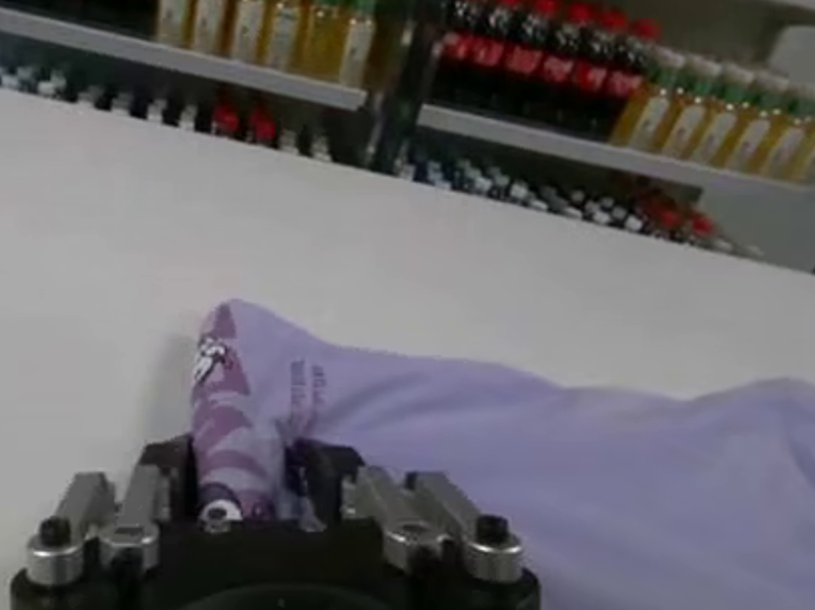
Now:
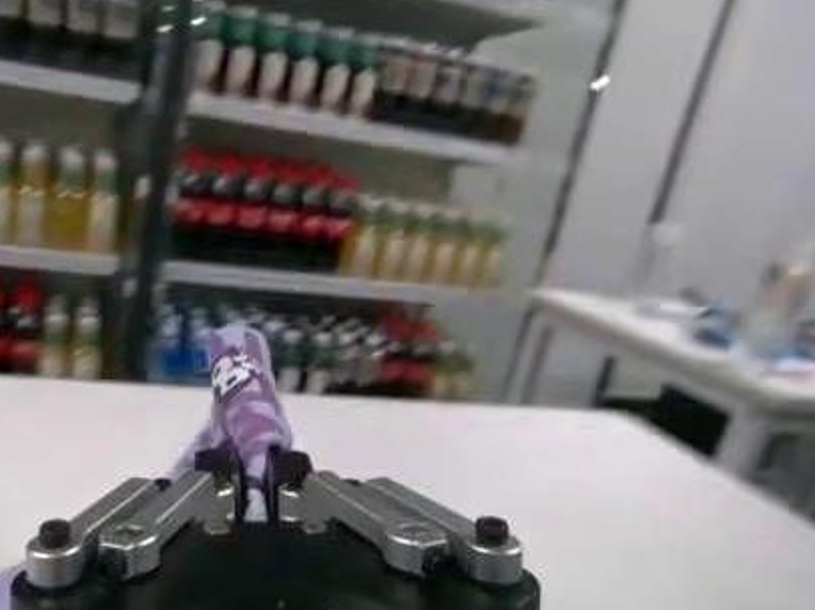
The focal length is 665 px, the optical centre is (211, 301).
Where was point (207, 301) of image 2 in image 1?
[445, 157]
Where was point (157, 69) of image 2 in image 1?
out of view
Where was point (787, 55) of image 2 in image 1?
out of view
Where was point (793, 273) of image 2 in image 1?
out of view
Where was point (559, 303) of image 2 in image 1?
out of view
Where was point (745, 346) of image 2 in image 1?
out of view
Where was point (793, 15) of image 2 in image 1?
out of view
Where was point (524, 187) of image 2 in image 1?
out of view
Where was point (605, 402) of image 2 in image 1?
out of view
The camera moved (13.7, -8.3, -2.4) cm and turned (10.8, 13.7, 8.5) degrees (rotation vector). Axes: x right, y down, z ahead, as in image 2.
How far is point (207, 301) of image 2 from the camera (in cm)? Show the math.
In image 1: (445, 157)
Lens distortion: small
Without the rotation = (445, 157) rotated by (-10.8, -13.7, -8.5) degrees = (261, 269)
Parallax in x = 261 - 207 = 54 px
Pixels from centre = 261 - 211 = 50 px
Depth = (focal length * move right - pixels from centre * move ahead) / parallax = (665 * 13.7 - 50 * (-2.4)) / 54 = (9110.5 - (-120)) / 54 = 9230.5 / 54 = 170.9 cm
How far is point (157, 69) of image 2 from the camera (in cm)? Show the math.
In image 1: out of view, so can't triangulate
Depth by eye: about 125.0 cm
